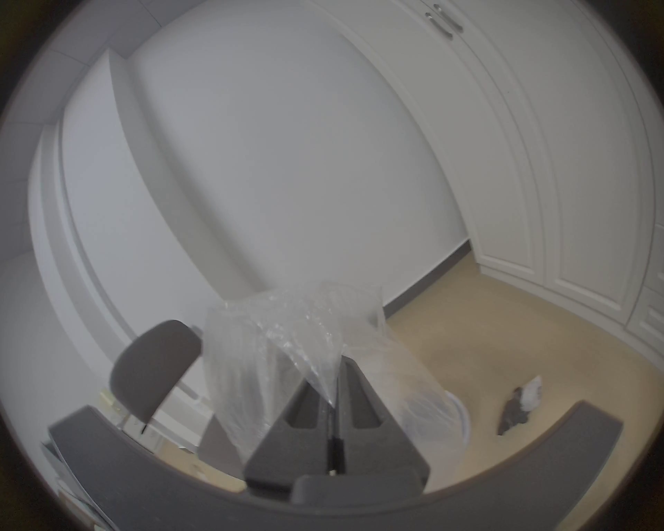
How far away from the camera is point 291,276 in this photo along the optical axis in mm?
896

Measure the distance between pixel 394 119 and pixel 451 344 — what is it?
113.1cm

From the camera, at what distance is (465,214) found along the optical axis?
0.698m

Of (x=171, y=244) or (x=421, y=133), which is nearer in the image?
(x=171, y=244)

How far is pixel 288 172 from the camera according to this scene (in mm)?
763

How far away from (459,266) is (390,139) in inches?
33.71

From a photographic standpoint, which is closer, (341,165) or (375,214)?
(341,165)

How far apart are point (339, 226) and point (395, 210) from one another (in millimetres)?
308

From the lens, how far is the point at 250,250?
833mm

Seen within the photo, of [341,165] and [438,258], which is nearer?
[341,165]

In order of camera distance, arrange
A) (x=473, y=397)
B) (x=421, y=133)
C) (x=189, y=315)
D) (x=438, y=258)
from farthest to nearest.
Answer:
(x=438, y=258)
(x=421, y=133)
(x=189, y=315)
(x=473, y=397)

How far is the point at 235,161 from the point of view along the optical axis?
2.325 ft

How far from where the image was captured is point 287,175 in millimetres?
766

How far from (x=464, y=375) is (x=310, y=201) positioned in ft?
3.225

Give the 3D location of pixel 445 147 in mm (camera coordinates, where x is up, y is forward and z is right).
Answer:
(478, 559, 454)

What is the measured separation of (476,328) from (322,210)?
88.9cm

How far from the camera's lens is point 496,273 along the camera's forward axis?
2.316ft

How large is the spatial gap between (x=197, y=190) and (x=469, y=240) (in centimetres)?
160.3

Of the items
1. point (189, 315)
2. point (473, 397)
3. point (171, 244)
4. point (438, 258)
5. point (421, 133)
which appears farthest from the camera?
point (438, 258)

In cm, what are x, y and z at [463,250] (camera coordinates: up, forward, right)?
(10.1, 100.7, 86.4)

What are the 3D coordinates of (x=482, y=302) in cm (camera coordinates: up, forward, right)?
(-17.4, 69.7, 72.8)

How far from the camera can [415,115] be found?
22.10 inches

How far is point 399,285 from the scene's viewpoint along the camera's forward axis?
3.286 ft
